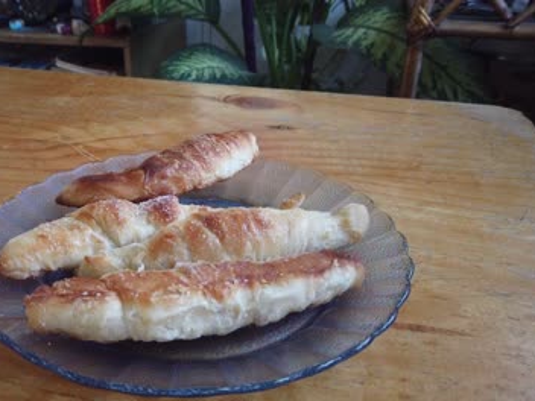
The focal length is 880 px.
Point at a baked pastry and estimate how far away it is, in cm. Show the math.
Position in the image: (189, 299)
Edge pixels: (28, 318), (362, 278)
Span in the image = sqrt((362 - 28)^2 + (318 - 278)^2) = 336 px
True span: about 18.1 cm
Depth = focal length * true span / span in the image = 880 * 18.1 / 336 = 47.4 cm
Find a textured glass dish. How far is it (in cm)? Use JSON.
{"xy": [205, 354], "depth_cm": 48.7}
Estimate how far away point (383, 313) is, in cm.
50.2
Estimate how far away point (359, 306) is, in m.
0.51
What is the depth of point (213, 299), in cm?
47.4
